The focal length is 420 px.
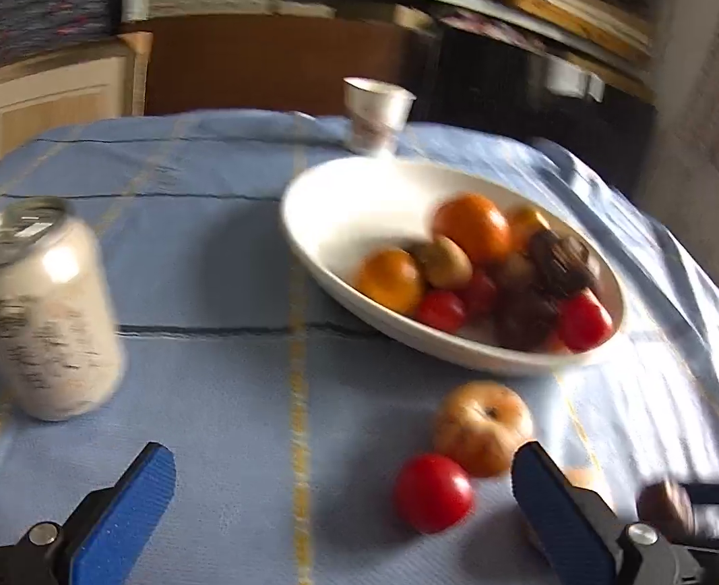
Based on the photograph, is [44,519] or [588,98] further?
[588,98]

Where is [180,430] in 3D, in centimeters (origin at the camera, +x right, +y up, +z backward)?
(-8.0, -6.1, -16.7)

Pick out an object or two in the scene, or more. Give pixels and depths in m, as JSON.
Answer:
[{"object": "paper cup", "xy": [379, 107], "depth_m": 0.434}, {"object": "tomato", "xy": [433, 492], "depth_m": 0.137}, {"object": "bowl", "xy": [349, 212], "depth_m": 0.323}, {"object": "drink can", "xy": [46, 313], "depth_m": 0.121}, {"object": "tan fruit", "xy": [484, 428], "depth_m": 0.157}, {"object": "maroon fruit", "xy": [666, 502], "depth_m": 0.130}]

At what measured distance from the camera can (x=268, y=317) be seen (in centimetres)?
23.2

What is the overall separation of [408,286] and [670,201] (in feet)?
5.470

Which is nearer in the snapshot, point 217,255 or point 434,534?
point 434,534

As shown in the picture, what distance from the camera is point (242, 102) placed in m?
1.135

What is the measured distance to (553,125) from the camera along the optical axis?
1235 mm

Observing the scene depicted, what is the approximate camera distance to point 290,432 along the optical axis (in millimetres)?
176

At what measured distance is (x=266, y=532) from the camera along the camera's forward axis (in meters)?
0.138

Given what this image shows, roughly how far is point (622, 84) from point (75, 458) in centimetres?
180.0

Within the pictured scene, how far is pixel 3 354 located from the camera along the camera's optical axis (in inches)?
4.64

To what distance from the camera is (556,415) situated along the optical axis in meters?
0.209

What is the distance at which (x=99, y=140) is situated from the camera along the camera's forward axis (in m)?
0.429

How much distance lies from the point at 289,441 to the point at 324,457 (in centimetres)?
1.7

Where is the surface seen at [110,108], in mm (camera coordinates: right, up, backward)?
(-721, 562, -977)

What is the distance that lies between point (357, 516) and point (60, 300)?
14.4 centimetres

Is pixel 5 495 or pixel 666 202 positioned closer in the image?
pixel 5 495
